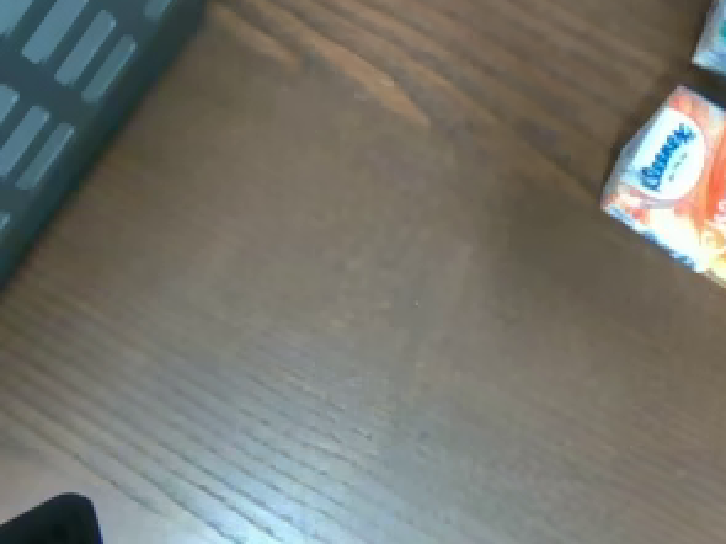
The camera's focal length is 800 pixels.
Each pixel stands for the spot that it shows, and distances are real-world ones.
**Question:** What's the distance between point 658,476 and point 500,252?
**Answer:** 10.7 cm

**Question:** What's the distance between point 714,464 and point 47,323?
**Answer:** 26.9 cm

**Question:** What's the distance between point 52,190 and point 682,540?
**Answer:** 27.3 cm

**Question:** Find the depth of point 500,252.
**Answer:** 31.8 cm

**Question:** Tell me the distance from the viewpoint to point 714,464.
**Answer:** 29.7 cm

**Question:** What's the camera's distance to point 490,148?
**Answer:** 32.3 cm

